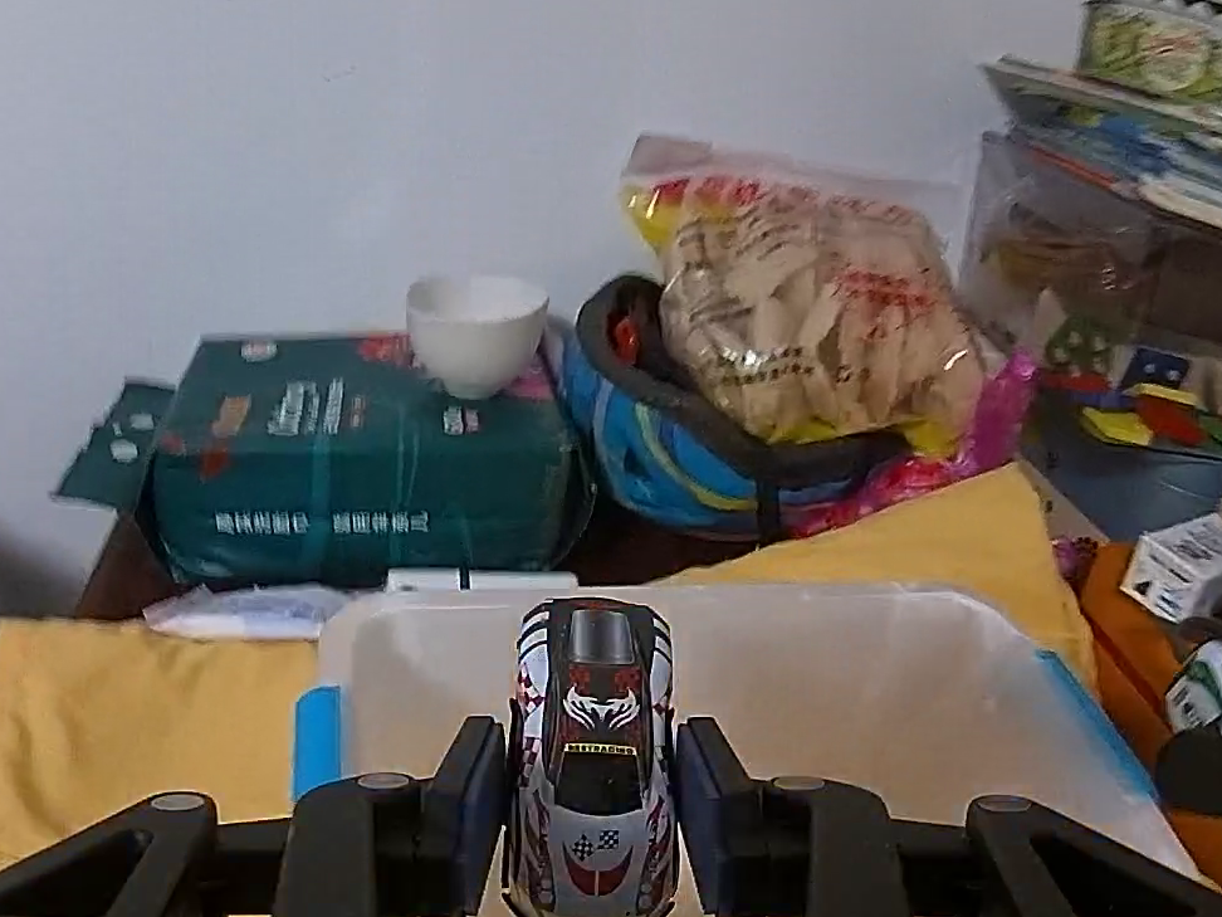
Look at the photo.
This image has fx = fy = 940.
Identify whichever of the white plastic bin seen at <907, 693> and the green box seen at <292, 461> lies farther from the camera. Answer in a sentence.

Of the white plastic bin seen at <907, 693> and the green box seen at <292, 461>, the one with the larger depth is the green box.

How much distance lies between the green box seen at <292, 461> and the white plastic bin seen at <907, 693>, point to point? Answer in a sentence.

The vector from the green box seen at <292, 461> to the white plastic bin seen at <907, 693> has a length of 0.373 m.

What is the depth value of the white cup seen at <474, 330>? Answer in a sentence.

Along the camera's viewing axis, the white cup seen at <474, 330> is 0.580 m out.

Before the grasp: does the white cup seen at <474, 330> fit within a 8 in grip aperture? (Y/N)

Y

